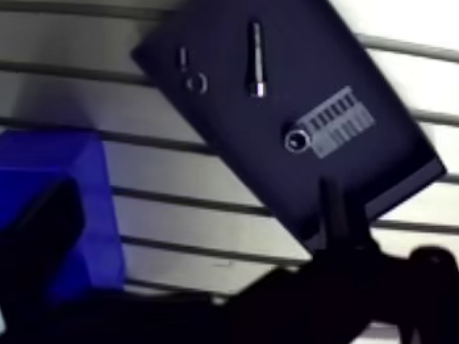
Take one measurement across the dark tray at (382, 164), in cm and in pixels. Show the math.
Physical span ≈ 13.1 cm
Edge pixels: (225, 159), (363, 48)
Span in the image = √((363 - 225)² + (159 - 48)²) = 177 px
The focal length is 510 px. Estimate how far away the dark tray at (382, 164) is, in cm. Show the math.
Distance from the camera = focal length × physical span / span in the image = 510 × 13.1 / 177 = 37.7 cm
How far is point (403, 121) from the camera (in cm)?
36.7
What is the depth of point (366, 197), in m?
0.382
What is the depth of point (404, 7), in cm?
33.9
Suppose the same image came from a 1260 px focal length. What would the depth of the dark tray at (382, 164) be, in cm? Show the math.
Distance from the camera = focal length × physical span / span in the image = 1260 × 13.1 / 177 = 93.3 cm
